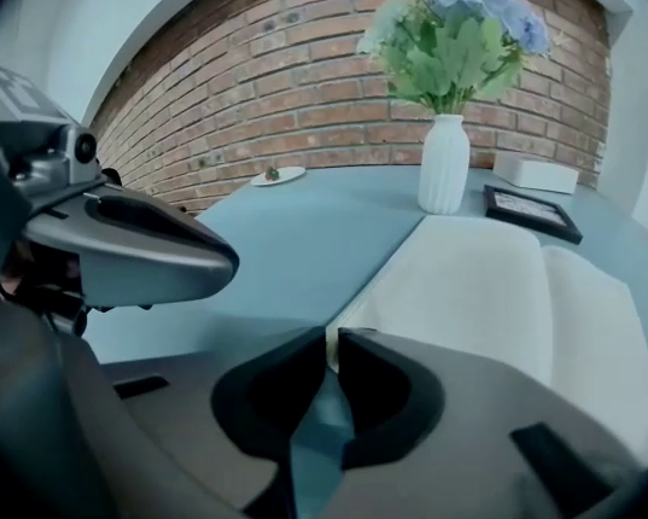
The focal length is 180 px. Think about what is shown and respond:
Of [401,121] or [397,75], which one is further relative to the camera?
[401,121]

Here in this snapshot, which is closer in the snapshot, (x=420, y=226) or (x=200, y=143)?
(x=420, y=226)

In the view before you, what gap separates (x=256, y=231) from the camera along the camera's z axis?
0.255 meters

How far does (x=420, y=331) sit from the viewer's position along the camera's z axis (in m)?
0.127

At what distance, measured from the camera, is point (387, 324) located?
13.5cm

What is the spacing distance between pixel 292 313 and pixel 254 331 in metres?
0.033

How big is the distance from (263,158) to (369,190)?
39.6cm

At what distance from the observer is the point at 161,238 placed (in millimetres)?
70

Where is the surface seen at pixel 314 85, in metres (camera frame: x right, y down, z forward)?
(-0.029, -0.444, 0.347)

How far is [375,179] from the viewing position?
1.181 ft

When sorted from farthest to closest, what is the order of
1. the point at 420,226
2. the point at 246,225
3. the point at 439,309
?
the point at 246,225 > the point at 420,226 > the point at 439,309

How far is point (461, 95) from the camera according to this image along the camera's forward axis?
120mm

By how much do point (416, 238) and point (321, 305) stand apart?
0.126 metres

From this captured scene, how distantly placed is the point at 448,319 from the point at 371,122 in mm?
476

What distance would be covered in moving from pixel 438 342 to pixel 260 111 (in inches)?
25.23

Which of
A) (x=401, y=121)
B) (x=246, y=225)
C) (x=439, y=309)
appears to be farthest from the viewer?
(x=401, y=121)

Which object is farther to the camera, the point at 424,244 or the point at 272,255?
the point at 272,255

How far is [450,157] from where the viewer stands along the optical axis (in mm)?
166

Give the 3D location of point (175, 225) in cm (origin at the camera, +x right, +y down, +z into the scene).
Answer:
(-8.5, -1.8, 8.7)

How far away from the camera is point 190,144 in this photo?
0.535 meters

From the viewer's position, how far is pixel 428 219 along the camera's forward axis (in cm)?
21.1

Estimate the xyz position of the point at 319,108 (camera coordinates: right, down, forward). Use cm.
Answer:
(-1.6, -39.6, 38.5)

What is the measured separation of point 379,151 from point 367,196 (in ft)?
0.771
